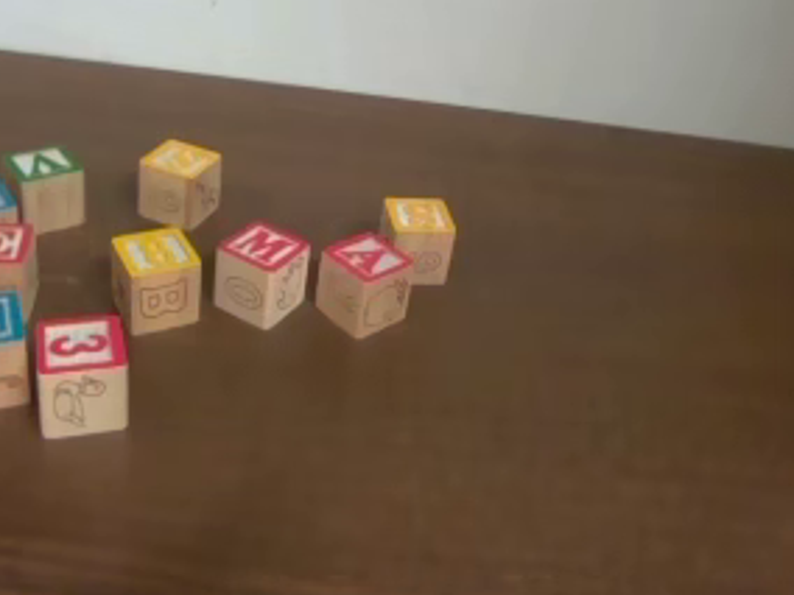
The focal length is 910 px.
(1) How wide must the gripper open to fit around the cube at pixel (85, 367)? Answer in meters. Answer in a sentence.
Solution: The true width of the cube at pixel (85, 367) is 0.030 meters.
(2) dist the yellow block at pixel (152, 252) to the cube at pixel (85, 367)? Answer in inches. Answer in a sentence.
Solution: The estimated distance from the cube at pixel (85, 367) to the yellow block at pixel (152, 252) is 2.9 inches.
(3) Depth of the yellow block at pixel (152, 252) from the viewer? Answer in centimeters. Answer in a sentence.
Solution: In this image, the depth of the yellow block at pixel (152, 252) is roughly 38.2 centimeters.
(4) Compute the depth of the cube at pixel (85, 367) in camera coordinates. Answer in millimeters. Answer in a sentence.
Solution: The cube at pixel (85, 367) has a depth from the camera of 316 millimeters.
